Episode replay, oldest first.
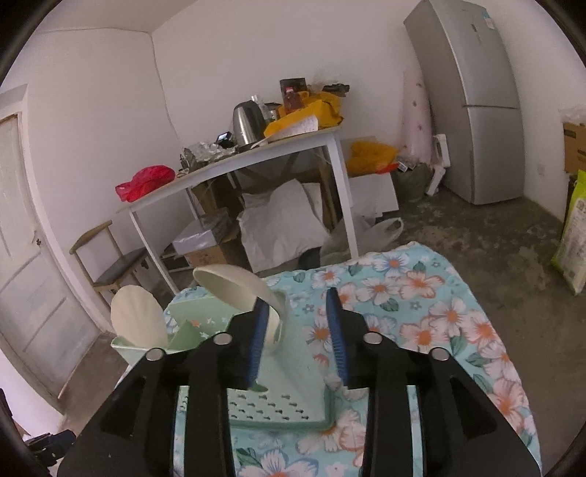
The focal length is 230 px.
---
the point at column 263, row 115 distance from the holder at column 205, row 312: 82.1cm
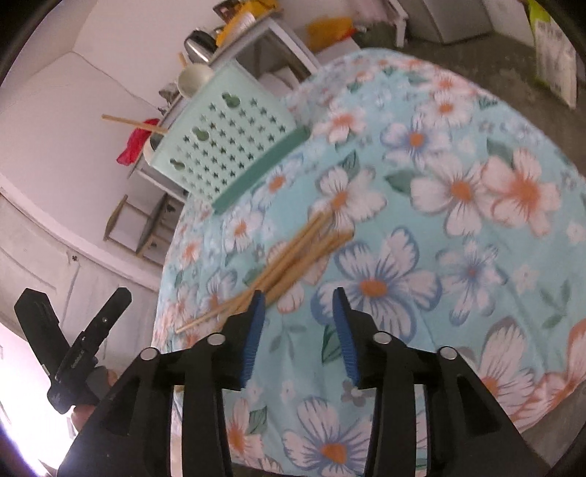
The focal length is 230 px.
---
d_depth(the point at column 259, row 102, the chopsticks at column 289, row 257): 4.6cm
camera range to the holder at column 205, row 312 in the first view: 18.6cm
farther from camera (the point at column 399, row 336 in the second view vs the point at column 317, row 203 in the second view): the point at column 317, row 203 in the second view
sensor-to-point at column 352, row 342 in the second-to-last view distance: 7.7cm
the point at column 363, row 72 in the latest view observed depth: 25.8cm
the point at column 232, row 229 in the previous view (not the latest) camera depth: 129.2cm
